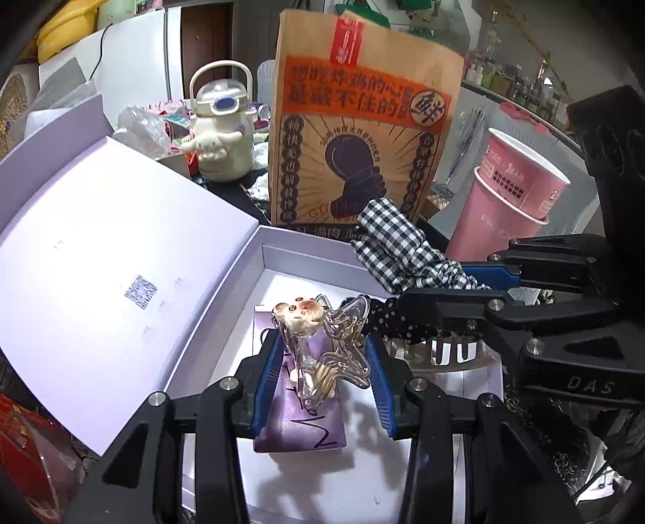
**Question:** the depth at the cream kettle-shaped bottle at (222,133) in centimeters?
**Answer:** Approx. 28.2 centimetres.

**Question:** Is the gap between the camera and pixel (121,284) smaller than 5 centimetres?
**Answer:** No.

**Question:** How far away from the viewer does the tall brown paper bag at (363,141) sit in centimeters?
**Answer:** Approx. 17.7 centimetres.

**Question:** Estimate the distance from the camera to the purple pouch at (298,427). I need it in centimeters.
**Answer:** Approx. 11.3 centimetres.

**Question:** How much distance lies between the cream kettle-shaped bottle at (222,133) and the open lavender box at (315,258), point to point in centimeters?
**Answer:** Approx. 22.9 centimetres.

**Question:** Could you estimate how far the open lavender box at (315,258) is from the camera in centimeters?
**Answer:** Approx. 22.5 centimetres.

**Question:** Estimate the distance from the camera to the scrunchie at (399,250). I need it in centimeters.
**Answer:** Approx. 11.8 centimetres.

